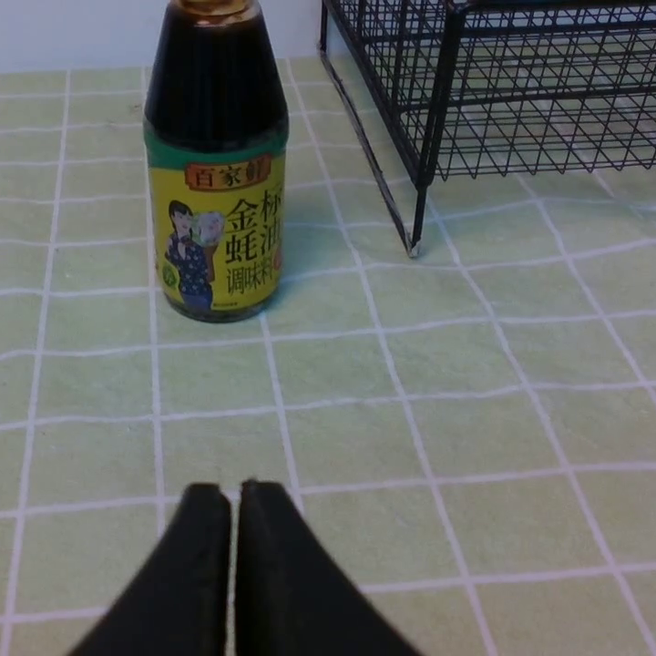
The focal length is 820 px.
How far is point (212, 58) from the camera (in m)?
0.29
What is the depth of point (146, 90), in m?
0.54
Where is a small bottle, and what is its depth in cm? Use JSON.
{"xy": [214, 107], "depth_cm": 29.5}
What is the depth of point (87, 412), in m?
0.33
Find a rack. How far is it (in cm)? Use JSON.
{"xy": [587, 115], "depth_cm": 50.6}
